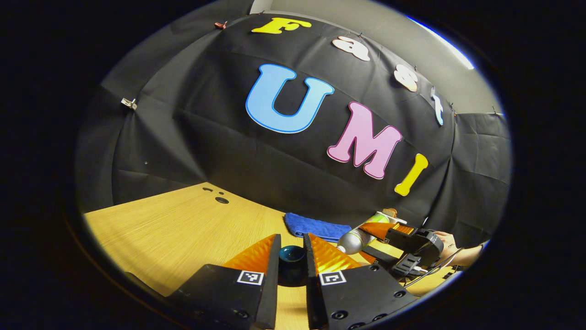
the surface at (377, 104) vs the towel located at (316, 227) depth delta (inches) = 3.2
the surface at (183, 200) depth (from camera) (inches) = 13.9
foreground pick, the surface at (379, 100) vs the teacup lid located at (292, 257) = teacup lid located at (292, 257)
depth to the surface at (263, 230) (inches) = 16.5
